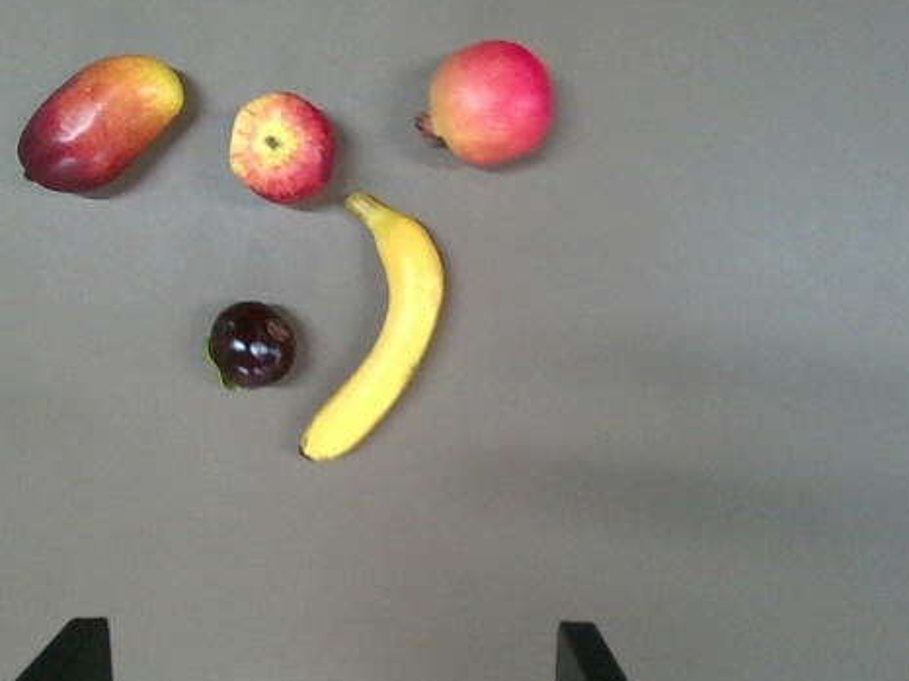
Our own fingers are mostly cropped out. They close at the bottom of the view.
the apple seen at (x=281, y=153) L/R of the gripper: Left.
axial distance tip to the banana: 35.9 centimetres.
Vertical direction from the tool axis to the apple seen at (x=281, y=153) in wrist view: Up.
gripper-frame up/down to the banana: 2.4 centimetres up.
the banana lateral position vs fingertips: 0.7 centimetres right.
